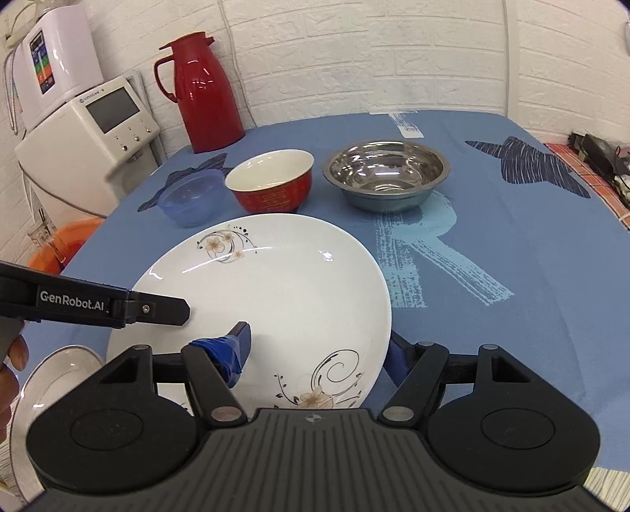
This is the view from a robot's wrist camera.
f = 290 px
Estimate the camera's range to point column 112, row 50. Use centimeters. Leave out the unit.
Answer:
54
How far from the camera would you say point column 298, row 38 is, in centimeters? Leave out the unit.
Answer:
55
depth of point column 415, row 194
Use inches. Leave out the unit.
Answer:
11
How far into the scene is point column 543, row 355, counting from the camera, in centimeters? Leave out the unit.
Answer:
16
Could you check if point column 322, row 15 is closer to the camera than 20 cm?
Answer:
No.
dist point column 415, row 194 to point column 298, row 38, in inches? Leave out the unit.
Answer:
21
